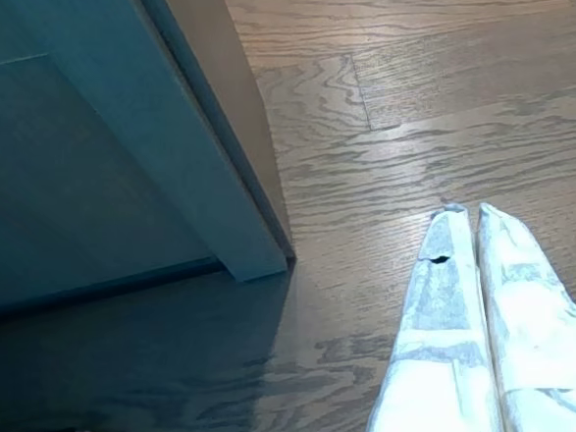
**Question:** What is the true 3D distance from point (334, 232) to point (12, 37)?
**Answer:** 461 mm.

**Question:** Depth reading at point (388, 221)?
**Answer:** 786 mm.

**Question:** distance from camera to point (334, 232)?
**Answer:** 795 mm.

